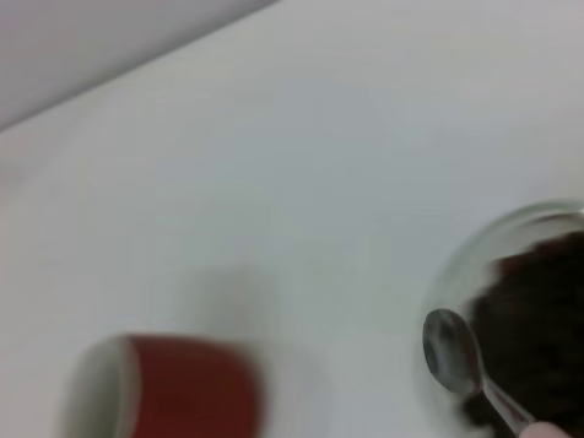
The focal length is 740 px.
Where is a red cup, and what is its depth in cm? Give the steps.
Position in the image: (163, 414)
Edges: (68, 409), (258, 422)
Size in the image = √((258 - 68)² + (422 - 409)²) = 190 px
True size ≈ 10.7 cm
Depth = focal length × true size / size in the image = 740 × 10.7 / 190 = 41.7 cm
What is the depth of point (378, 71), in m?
0.425
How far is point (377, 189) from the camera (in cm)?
40.4
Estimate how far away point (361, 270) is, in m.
0.399
